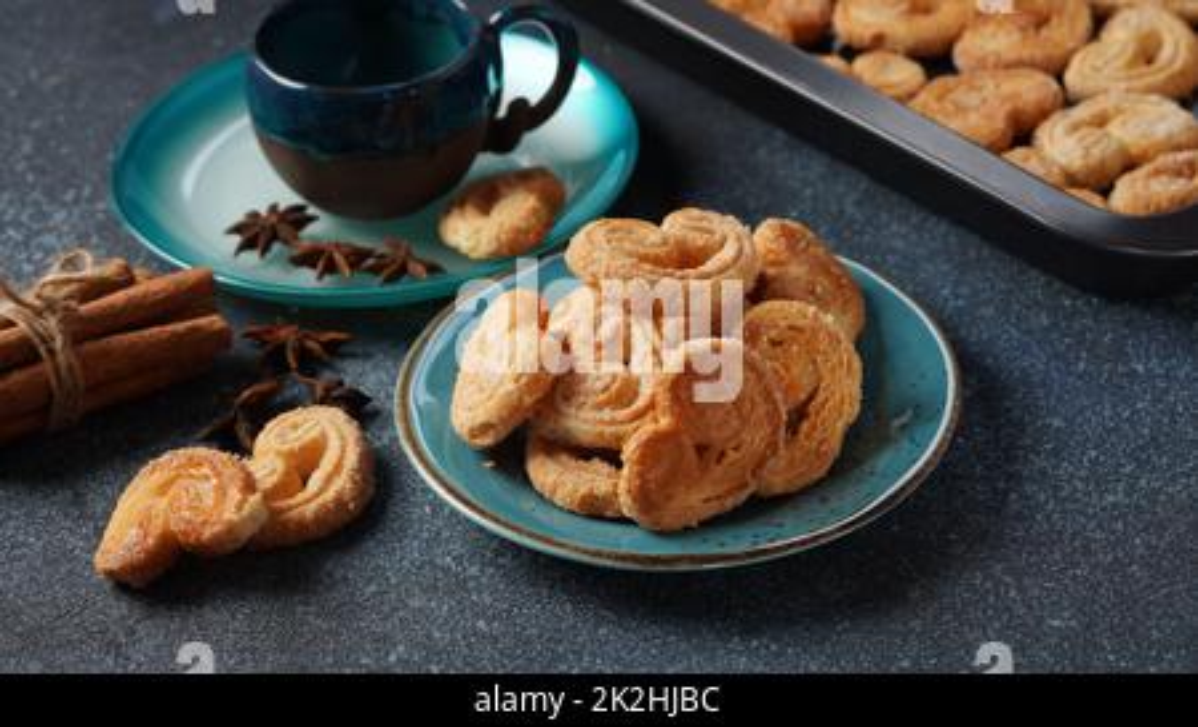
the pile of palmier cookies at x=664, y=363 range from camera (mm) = 861
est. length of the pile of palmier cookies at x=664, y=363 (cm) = 14.1
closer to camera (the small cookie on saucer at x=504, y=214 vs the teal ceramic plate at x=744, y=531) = teal ceramic plate
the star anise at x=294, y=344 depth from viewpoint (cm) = 97.4
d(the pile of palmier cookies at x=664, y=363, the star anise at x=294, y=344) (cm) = 17.7
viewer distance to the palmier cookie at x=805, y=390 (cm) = 88.8
